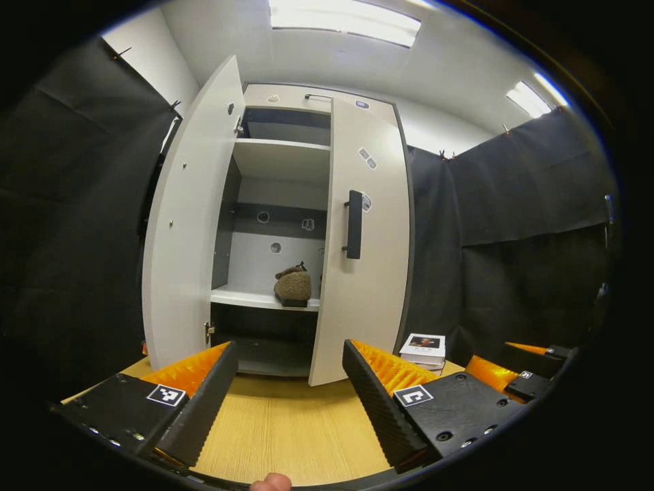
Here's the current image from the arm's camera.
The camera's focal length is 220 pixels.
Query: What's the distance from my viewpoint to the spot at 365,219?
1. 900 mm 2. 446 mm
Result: 2. 446 mm
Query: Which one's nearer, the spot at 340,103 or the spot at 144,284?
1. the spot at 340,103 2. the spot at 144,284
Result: 2. the spot at 144,284
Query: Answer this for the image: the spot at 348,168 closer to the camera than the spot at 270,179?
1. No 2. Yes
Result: 2. Yes
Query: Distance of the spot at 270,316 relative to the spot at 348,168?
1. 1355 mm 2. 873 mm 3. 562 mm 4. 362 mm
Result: 3. 562 mm
